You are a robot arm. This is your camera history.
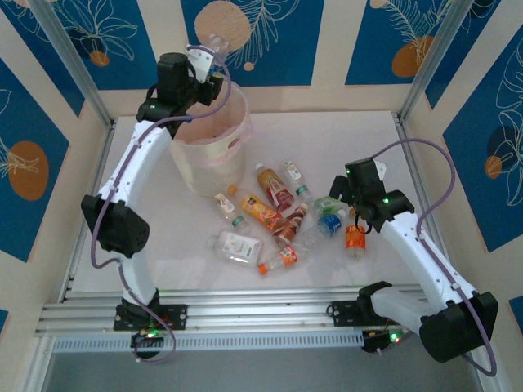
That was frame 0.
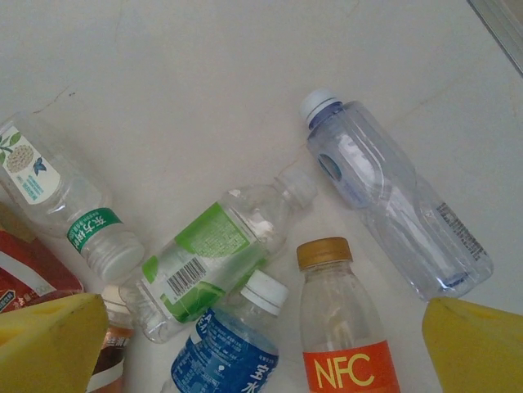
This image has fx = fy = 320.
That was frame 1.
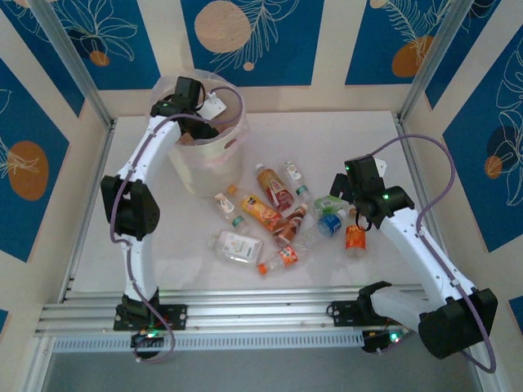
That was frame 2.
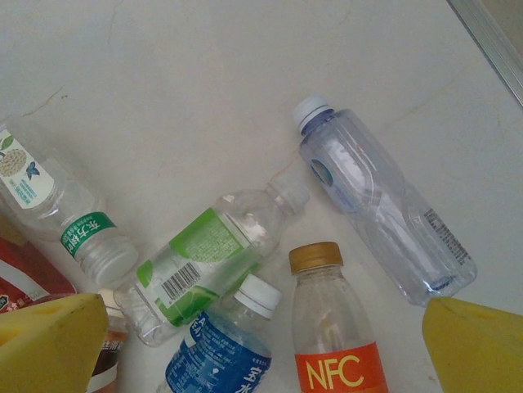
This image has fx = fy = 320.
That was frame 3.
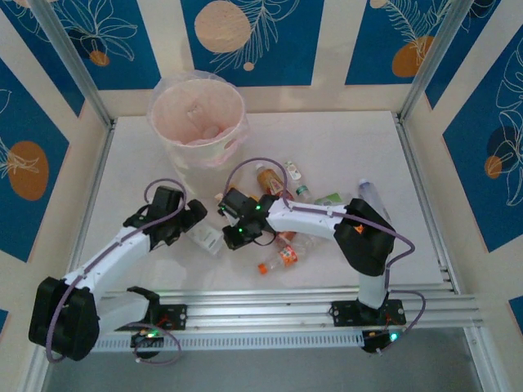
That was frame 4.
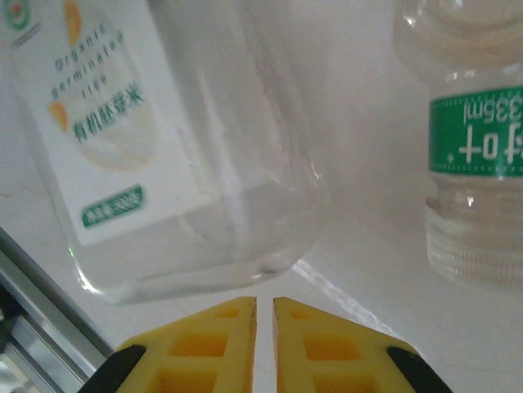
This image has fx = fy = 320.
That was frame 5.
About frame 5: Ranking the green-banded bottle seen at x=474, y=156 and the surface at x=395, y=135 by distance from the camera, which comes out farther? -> the surface at x=395, y=135
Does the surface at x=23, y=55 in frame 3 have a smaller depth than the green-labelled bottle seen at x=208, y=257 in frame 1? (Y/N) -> N
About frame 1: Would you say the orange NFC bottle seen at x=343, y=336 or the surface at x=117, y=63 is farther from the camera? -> the surface at x=117, y=63
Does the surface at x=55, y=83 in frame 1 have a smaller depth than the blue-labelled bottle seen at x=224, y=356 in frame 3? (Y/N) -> N
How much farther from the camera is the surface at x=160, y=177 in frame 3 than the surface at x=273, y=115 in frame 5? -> 17.5 cm
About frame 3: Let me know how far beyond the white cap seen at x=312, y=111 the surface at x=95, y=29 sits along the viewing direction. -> 9.1 cm
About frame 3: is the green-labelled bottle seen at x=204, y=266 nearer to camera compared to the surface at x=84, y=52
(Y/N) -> Y
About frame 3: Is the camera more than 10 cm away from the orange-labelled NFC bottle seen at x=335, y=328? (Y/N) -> Y
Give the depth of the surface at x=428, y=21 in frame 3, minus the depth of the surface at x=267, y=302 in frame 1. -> 10.1 cm
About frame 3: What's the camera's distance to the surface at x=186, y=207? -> 29.4 cm
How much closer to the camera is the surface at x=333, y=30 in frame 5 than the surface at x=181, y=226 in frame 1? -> 17.1 cm
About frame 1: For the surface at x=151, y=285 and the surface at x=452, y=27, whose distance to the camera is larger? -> the surface at x=452, y=27
